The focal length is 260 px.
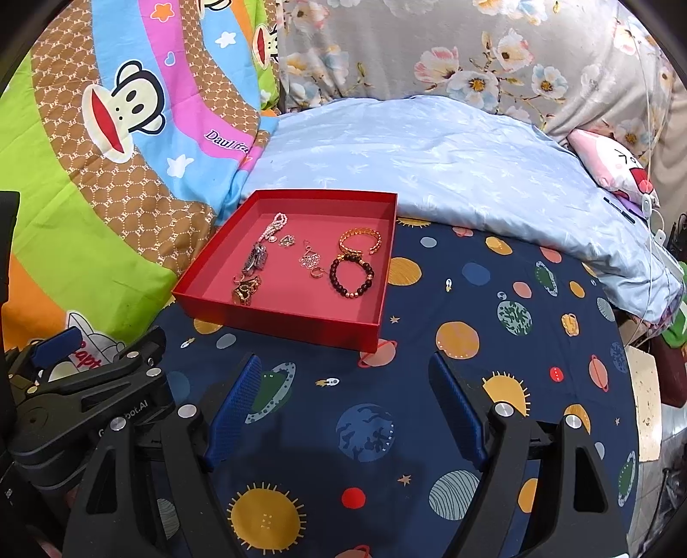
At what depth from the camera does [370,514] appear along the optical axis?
0.512 feet

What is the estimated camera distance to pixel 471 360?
0.243 metres

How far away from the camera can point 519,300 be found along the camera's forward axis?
0.955 feet

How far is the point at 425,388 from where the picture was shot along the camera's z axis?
0.229 m

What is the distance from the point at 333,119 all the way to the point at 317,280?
0.680 metres

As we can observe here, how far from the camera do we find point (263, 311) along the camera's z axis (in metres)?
0.241

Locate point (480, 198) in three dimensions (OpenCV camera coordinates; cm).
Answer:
(23.2, -15.4, 39.4)

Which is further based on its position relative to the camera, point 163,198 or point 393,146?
point 393,146

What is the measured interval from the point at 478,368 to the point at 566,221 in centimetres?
38.1

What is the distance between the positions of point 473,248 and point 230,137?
54.7 centimetres

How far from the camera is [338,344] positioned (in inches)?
10.14

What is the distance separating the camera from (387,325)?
0.921ft

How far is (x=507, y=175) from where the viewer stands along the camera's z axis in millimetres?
480

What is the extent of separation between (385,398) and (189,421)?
19.3 centimetres

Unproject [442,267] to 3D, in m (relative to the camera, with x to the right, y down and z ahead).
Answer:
(0.130, -0.029, 0.338)

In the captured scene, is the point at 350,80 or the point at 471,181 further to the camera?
the point at 350,80

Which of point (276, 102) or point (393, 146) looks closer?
point (393, 146)

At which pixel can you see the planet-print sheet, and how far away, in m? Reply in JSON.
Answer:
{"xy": [472, 343], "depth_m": 0.257}
